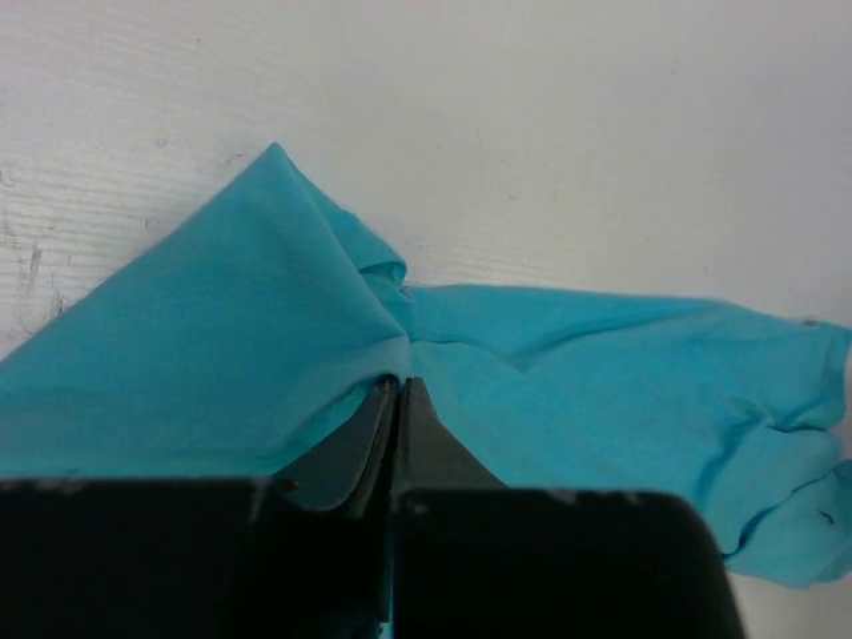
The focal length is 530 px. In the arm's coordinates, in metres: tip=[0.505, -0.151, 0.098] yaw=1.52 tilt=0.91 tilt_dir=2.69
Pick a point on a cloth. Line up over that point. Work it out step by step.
Cloth: pixel (237, 342)
Where the gripper would land: (340, 358)
Error right in the picture ≈ -0.036 m
Error up in the picture ≈ 0.007 m
Picture right, in the arm's axes = (cos(yaw), sin(yaw)) = (cos(1.52), sin(1.52)) = (0.051, 0.999)
Picture up, in the arm's axes = (-sin(yaw), cos(yaw)) = (-0.999, 0.051)
Move = error right × picture right + error up × picture up = -0.036 × (0.051, 0.999) + 0.007 × (-0.999, 0.051) = (-0.009, -0.036) m
New position = tip + move = (0.505, -0.151) + (-0.009, -0.036) = (0.496, -0.187) m
Length of the move = √((-0.009)² + (-0.036)²) = 0.037 m
Already lined up (within 0.02 m)? 0.037 ≥ 0.02, so no
